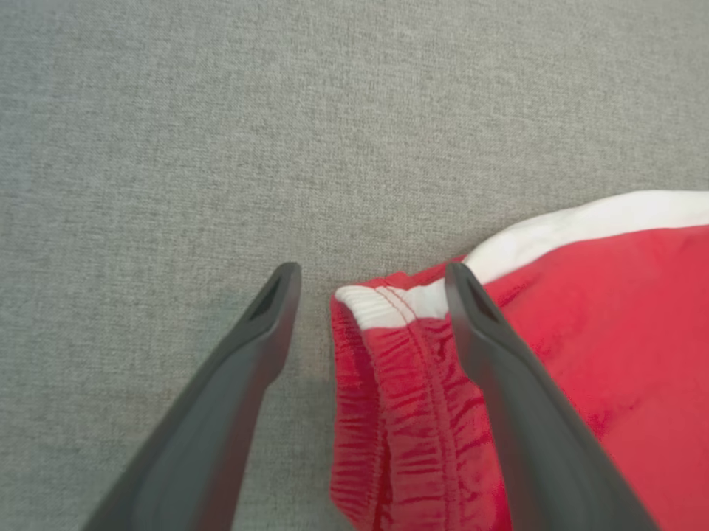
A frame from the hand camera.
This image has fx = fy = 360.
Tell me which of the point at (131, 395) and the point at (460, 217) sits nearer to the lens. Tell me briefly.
The point at (131, 395) is the nearer one.

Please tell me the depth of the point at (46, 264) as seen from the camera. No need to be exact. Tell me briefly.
Approximately 0.13 m.

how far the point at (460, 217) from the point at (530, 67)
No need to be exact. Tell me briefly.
Roughly 0.09 m in a straight line.

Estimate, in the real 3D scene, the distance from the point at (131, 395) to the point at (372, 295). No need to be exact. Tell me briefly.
Estimated: 0.09 m.

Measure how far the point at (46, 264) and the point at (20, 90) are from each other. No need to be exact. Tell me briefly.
0.07 m or so.

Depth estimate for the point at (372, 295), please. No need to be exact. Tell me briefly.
I'd estimate 0.13 m.

